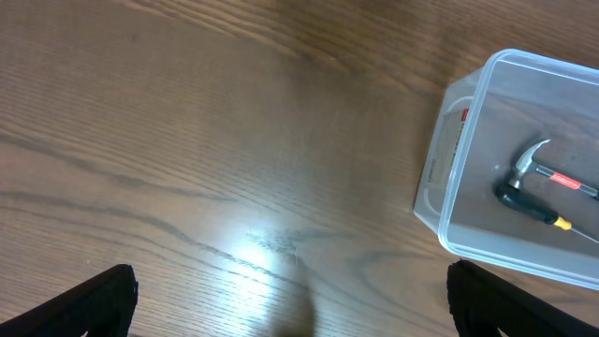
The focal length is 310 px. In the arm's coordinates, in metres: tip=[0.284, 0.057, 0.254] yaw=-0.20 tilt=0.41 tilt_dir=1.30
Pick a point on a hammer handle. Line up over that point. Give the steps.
Hammer handle: pixel (560, 178)
Where the gripper would land: (294, 186)
Error right in the picture ≈ 0.317 m
Error up in the picture ≈ 0.011 m
Picture right, in the arm's axes = (cos(yaw), sin(yaw)) = (cos(-0.20), sin(-0.20)) = (0.980, -0.199)
Picture up, in the arm's axes = (-sin(yaw), cos(yaw)) = (0.199, 0.980)
Move = error right × picture right + error up × picture up = 0.317 × (0.980, -0.199) + 0.011 × (0.199, 0.980) = (0.313, -0.052) m
New position = tip + move = (0.284, 0.057) + (0.313, -0.052) = (0.597, 0.005) m
Distance to move = √(0.313² + (-0.052)²) = 0.317 m
Lined up already (within 0.02 m)? 0.317 ≥ 0.02, so no
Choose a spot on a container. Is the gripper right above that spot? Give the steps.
Container: pixel (525, 101)
Where the gripper would land: (294, 186)
Error right in the picture ≈ 0.272 m
Error up in the picture ≈ 0.102 m
Picture right, in the arm's axes = (cos(yaw), sin(yaw)) = (cos(-0.20), sin(-0.20)) = (0.980, -0.199)
Picture up, in the arm's axes = (-sin(yaw), cos(yaw)) = (0.199, 0.980)
Move = error right × picture right + error up × picture up = 0.272 × (0.980, -0.199) + 0.102 × (0.199, 0.980) = (0.287, 0.046) m
New position = tip + move = (0.284, 0.057) + (0.287, 0.046) = (0.571, 0.103) m
Distance to move = √(0.287² + 0.046²) = 0.291 m
Lined up (within 0.02 m)? 0.291 ≥ 0.02, so no
